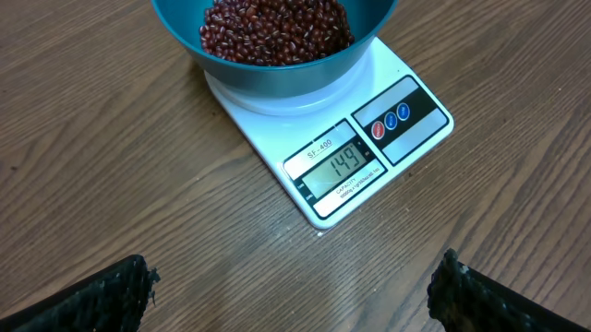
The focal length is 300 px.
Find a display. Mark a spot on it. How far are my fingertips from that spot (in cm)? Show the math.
Where the fingertips would meet: at (293, 272), depth ≈ 9.5 cm
Display: at (345, 161), depth ≈ 24.0 cm
Forward = object depth − fingertip depth = 24.0 − 9.5 = 14.5 cm
Right of the fingertips ≈ 4.0 cm
Down from the fingertips ≈ -3.8 cm
Distance = √(forward² + right² + down²) = √(14.5² + 4.0² + (-3.8)²) = 15.5 cm
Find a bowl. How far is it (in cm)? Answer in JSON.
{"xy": [288, 81], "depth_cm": 18.8}
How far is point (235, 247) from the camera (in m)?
0.235
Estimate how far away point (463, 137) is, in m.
0.266
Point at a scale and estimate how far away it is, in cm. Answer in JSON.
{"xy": [337, 137], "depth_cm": 24.4}
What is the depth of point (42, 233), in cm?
23.9
